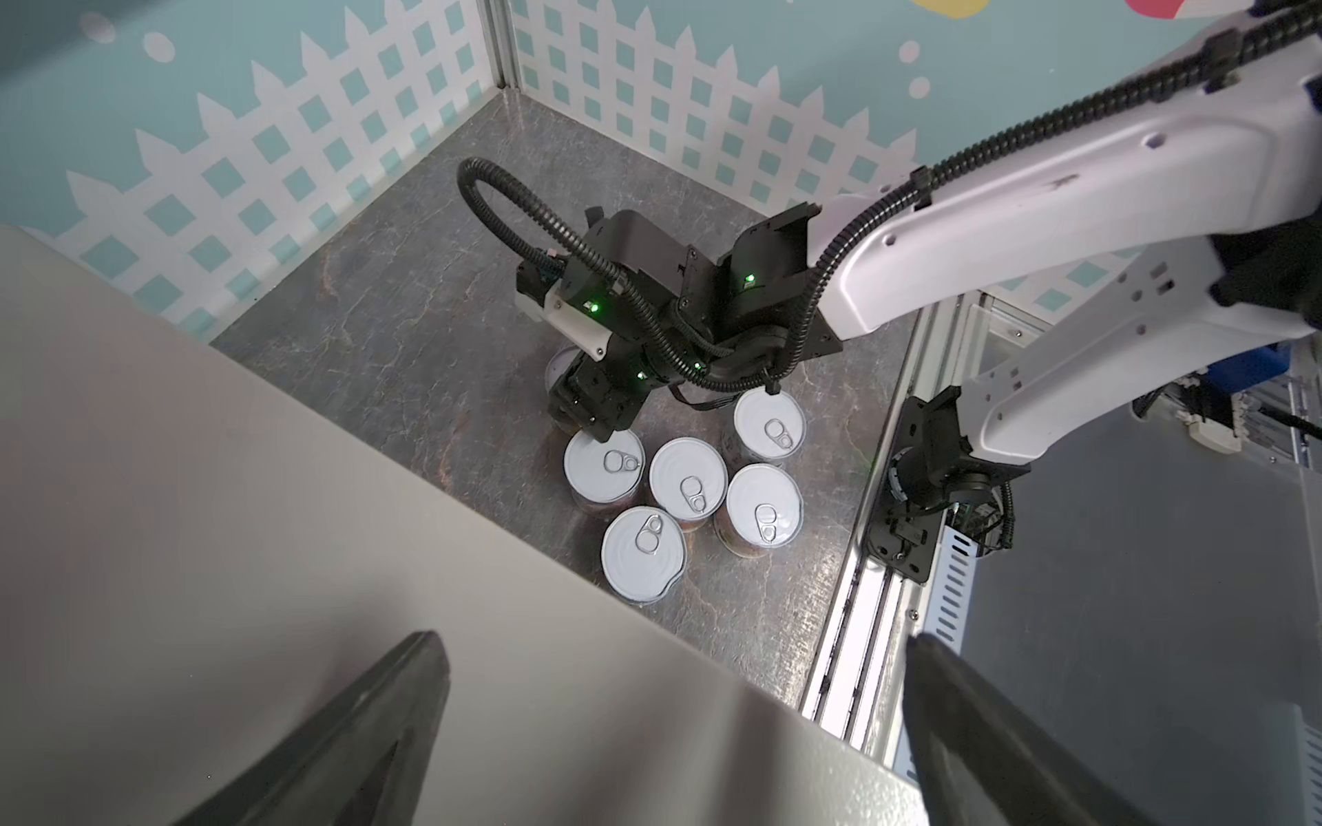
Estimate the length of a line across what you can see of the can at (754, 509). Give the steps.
True size: about 7.4 cm
Edges: (726, 497), (799, 529)
Size in pixels = sqrt((799 - 726)^2 + (529 - 497)^2) = 80 px
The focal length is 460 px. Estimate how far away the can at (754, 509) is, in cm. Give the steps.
Depth = focal length * true size / size in pixels = 460 * 7.4 / 80 = 42.5 cm
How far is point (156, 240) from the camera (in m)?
0.46
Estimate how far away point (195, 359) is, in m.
0.13
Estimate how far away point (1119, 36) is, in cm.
40.9
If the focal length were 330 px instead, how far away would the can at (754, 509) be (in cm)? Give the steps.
Depth = focal length * true size / size in pixels = 330 * 7.4 / 80 = 30.5 cm
